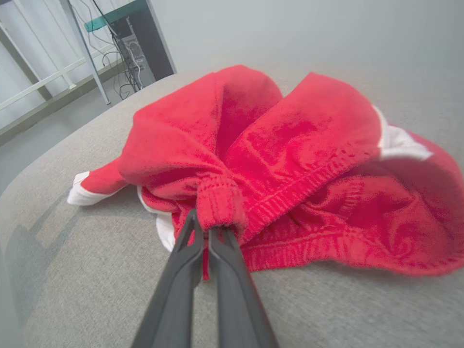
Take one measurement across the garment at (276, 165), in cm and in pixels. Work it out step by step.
Physical size ≈ 10.6 cm
Edge pixels: (266, 268), (283, 97)
Size in pixels = √((283 - 266)² + (268 - 97)²) = 172 px
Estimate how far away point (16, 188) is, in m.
0.393
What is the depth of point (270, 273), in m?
0.136
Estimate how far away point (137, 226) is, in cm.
20.6
